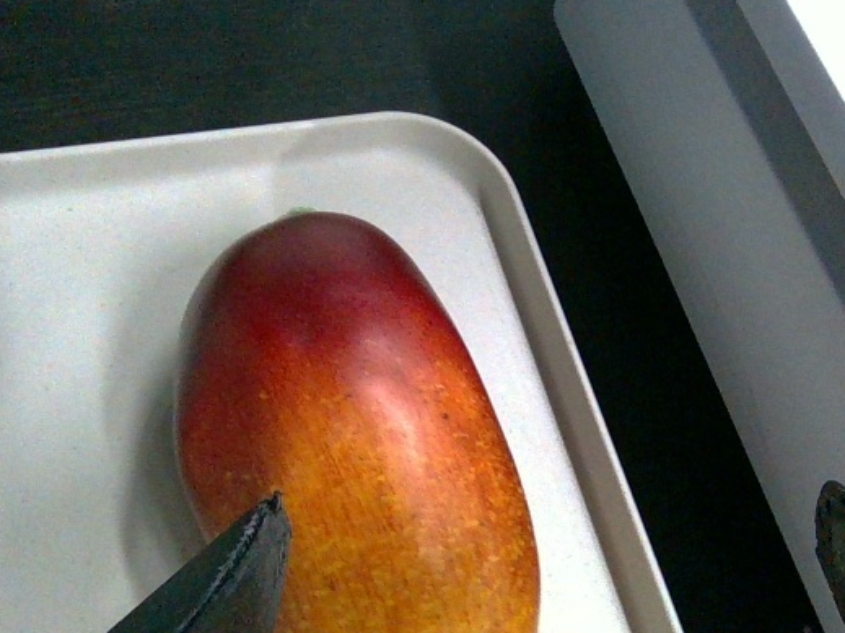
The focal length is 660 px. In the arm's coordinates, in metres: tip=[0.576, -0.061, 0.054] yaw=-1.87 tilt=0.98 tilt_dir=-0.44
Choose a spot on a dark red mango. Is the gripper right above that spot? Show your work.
Dark red mango: pixel (363, 474)
Spot straight below the gripper: (518, 528)
Error right in the picture ≈ -0.028 m
Error up in the picture ≈ 0.006 m
Picture right, in the arm's axes = (cos(yaw), sin(yaw)) = (cos(-1.87), sin(-1.87)) = (-0.295, -0.956)
Picture up, in the arm's axes = (-sin(yaw), cos(yaw)) = (0.956, -0.295)
Move = error right × picture right + error up × picture up = -0.028 × (-0.295, -0.956) + 0.006 × (0.956, -0.295) = (0.014, 0.025) m
Target = tip + move = (0.576, -0.061) + (0.014, 0.025) = (0.590, -0.036) m
Distance to move = √(0.014² + 0.025²) = 0.029 m
Lined up (within 0.02 m)? 0.029 ≥ 0.02, so no
